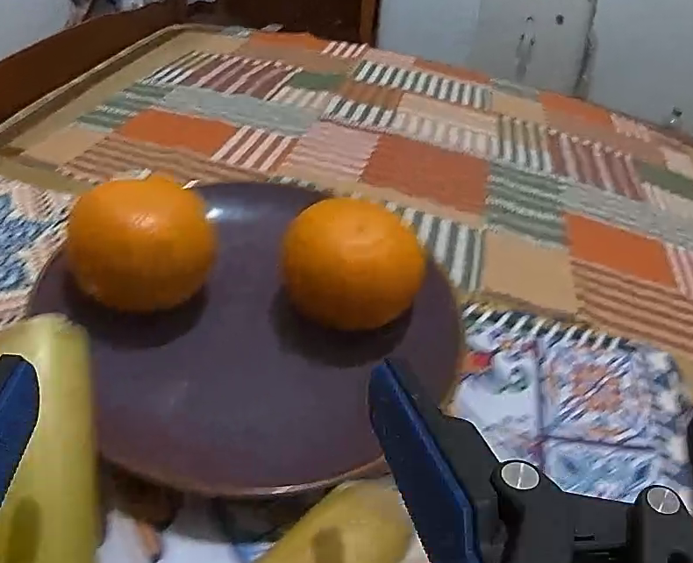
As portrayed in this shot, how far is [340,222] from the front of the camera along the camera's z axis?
0.232m

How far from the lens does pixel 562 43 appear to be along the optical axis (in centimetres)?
146.8

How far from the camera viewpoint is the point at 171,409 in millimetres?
200

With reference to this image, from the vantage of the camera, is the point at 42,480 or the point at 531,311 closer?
the point at 42,480

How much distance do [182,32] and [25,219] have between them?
108.4 centimetres

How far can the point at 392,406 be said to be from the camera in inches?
4.28

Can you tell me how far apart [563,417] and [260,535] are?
0.487 feet

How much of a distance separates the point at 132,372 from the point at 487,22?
65.23 inches

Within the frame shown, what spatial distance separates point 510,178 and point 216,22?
2302 mm

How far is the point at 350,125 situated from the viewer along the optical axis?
0.871 metres

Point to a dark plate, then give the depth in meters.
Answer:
[260,421], 0.205 meters

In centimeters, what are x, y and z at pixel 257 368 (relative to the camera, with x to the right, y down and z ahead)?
(-3.7, 3.7, 22.6)

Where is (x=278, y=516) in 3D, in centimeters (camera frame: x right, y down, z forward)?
(-2.0, 8.5, 18.4)

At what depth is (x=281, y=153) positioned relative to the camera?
77.3 centimetres

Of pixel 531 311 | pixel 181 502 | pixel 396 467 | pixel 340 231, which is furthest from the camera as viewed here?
pixel 531 311

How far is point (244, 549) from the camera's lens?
0.563 ft

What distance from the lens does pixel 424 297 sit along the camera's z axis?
0.848 feet
